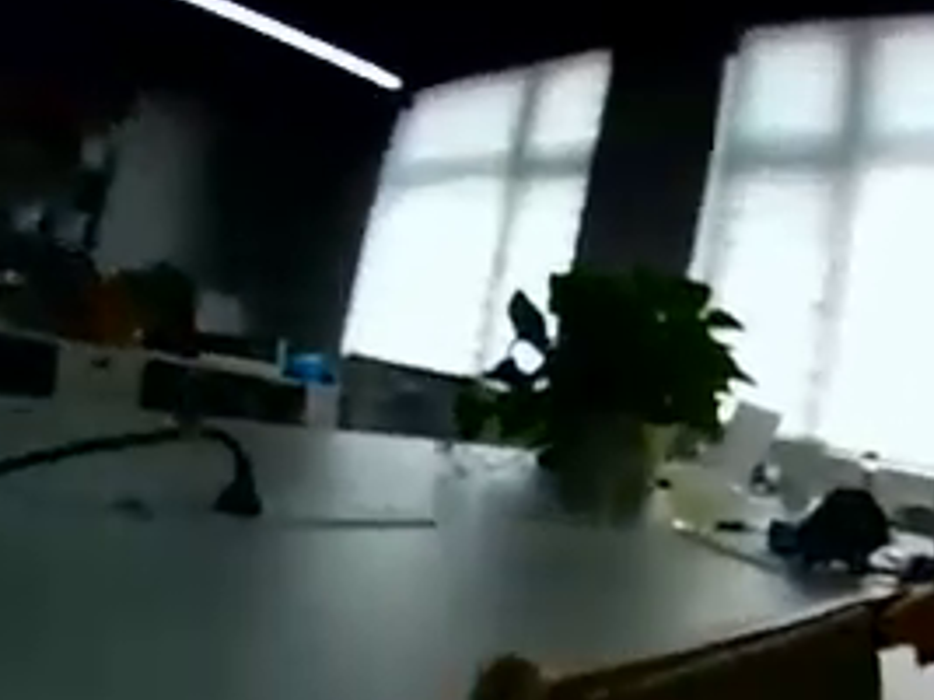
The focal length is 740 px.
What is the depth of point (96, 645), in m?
0.249
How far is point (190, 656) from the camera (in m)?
0.271
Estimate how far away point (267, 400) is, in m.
3.123
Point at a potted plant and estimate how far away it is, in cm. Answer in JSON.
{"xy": [627, 376], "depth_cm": 108.6}
